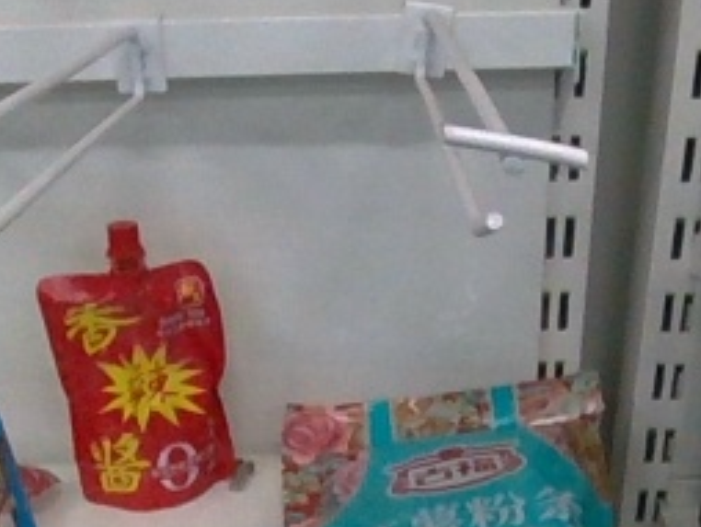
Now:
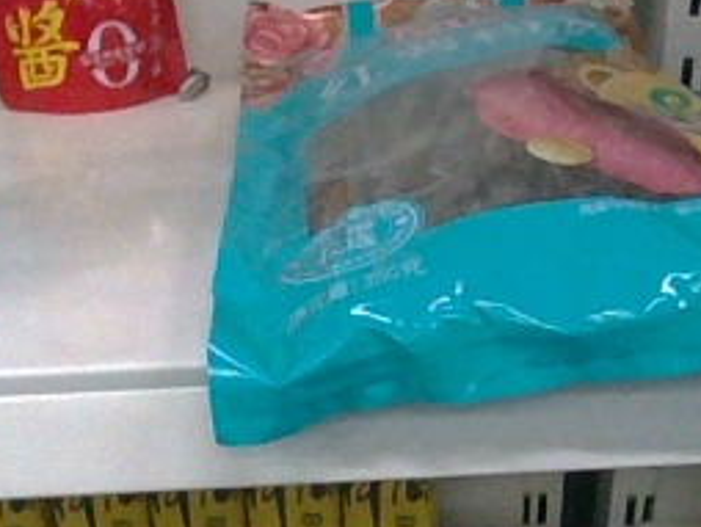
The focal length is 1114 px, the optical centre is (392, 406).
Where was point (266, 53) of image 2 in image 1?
[301, 450]
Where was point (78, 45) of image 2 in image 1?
[150, 463]
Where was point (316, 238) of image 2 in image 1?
out of view
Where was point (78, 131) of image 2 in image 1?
out of view
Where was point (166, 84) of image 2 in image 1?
[220, 472]
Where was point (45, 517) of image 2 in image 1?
out of view
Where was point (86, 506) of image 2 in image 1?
out of view
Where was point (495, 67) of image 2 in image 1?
out of view
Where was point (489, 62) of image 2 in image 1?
out of view
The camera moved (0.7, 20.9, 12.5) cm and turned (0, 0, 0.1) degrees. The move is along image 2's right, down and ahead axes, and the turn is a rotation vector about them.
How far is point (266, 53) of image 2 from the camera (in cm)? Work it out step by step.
Same point in image 1: (301, 450)
Lens distortion: small
With the camera's turn undone = (301, 450) rotated by (0, 0, -0.1) degrees = (301, 450)
Parallax in y = 450 - 53 = 397 px
Pixels from centre = 450 - 406 = 44 px
Depth = (focal length · move down - pixels from centre · move ahead) / parallax = (1114 · 20.9 - 44 · 12.5) / 397 = (23282.6 - 550) / 397 = 22732.6 / 397 = 57.3 cm
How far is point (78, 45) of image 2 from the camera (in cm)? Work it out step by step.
Same point in image 1: (150, 463)
Lens distortion: small
With the camera's turn undone = (150, 463) rotated by (0, 0, -0.1) degrees = (150, 463)
Parallax in y = 463 - 45 = 418 px
Pixels from centre = 463 - 406 = 57 px
Depth = (focal length · move down - pixels from centre · move ahead) / parallax = (1114 · 20.9 - 57 · 12.5) / 418 = (23282.6 - 712.5) / 418 = 22570.1 / 418 = 54.0 cm
